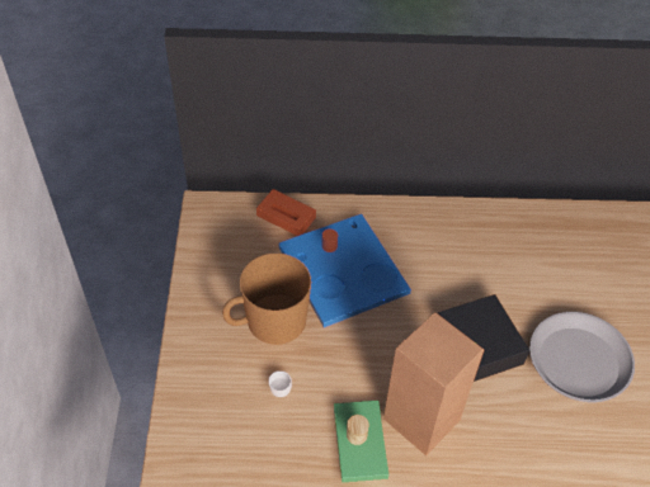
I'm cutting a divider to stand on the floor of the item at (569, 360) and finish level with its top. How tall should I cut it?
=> approx. 1.7 cm
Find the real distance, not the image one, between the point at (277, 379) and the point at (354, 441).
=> approx. 14.4 cm
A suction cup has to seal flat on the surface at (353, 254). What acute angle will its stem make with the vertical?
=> approx. 0°
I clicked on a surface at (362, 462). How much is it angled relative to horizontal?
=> approx. 0°
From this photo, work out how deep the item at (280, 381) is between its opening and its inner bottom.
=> approx. 1.4 cm
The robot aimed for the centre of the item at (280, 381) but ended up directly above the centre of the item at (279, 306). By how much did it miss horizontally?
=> approx. 11.2 cm
